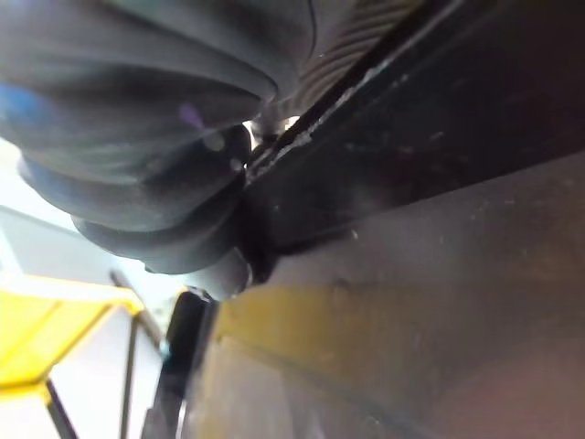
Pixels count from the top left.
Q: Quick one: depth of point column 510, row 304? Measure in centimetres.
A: Roughly 3.3 centimetres.
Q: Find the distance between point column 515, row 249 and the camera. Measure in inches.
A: Roughly 1.3 inches.
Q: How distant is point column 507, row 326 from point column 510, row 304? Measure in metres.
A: Roughly 0.003 metres.
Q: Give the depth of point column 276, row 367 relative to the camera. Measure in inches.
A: Roughly 2.8 inches.
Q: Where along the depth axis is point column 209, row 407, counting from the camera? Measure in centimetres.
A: Roughly 10.0 centimetres.
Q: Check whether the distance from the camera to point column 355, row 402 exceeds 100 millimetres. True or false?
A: False.
